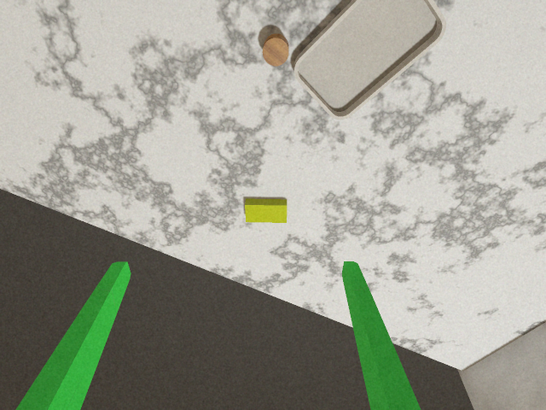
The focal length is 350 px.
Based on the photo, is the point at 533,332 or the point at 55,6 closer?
the point at 55,6

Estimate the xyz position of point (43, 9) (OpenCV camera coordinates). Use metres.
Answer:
(-0.242, -0.205, 0.368)

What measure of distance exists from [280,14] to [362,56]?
9.8cm

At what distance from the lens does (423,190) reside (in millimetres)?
482

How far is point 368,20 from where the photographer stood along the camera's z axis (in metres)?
0.36

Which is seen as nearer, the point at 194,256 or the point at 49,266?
the point at 194,256

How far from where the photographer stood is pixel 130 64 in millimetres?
397

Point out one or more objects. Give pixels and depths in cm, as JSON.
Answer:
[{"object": "cylinder", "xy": [275, 49], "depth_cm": 36.0}, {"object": "block", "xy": [266, 210], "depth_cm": 49.1}, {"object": "tray", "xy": [367, 51], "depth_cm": 37.9}]

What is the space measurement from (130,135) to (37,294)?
2.11 metres

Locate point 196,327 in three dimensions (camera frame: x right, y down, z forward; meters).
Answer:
(-0.480, 0.770, 2.201)

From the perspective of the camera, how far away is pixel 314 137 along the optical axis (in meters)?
0.44

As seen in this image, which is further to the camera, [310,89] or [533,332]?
[533,332]

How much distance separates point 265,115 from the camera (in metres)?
0.43

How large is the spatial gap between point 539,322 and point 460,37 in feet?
1.82

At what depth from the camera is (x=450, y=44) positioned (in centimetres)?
37.5

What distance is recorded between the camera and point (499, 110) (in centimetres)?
41.4

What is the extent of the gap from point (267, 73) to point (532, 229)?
0.45 metres

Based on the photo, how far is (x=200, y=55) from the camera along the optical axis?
389 mm
